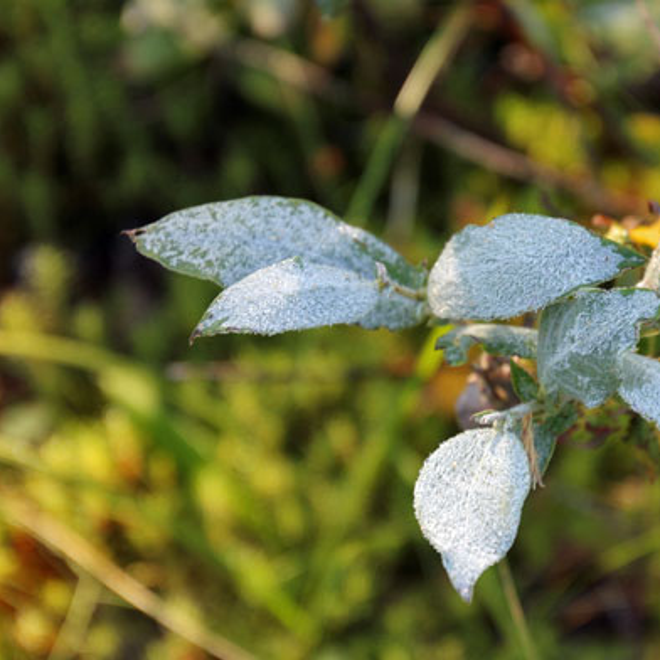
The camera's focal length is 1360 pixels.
The physical length of the silvery white leaf @ column 266, row 241 comes to roughly 0.046 m.
The z-distance from the camera to the silvery white leaf @ column 266, row 241 is 0.218 m.
